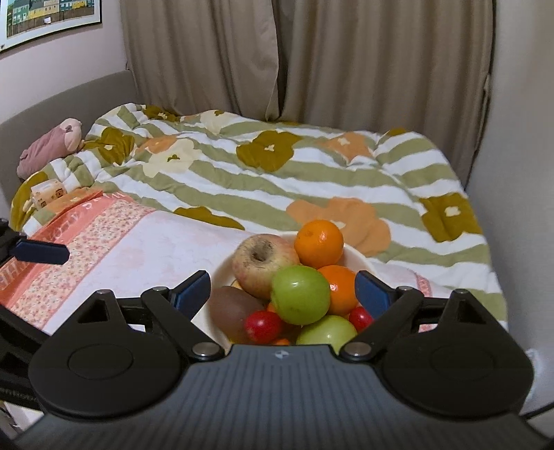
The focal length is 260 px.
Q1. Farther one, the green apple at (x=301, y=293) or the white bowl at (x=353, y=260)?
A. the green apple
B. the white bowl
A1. B.

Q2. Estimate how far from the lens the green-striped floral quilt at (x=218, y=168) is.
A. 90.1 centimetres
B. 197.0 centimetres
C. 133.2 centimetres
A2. A.

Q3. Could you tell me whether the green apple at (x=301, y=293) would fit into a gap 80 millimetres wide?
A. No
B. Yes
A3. B.

